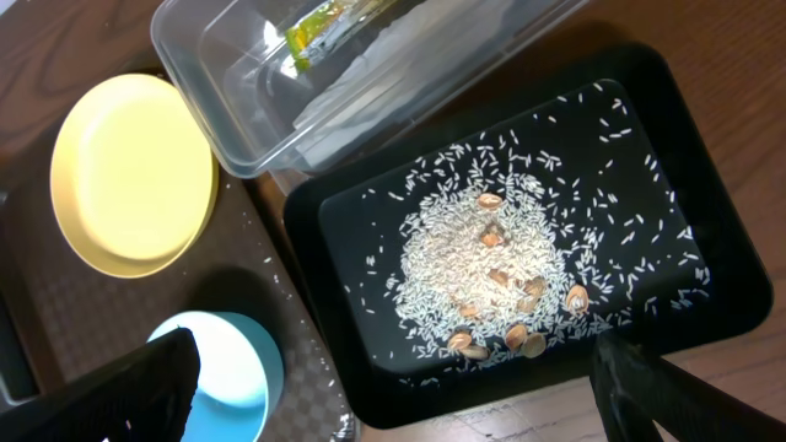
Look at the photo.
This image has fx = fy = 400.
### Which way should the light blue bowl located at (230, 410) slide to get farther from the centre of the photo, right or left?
left

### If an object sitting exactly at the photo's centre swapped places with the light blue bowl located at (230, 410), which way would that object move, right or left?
left

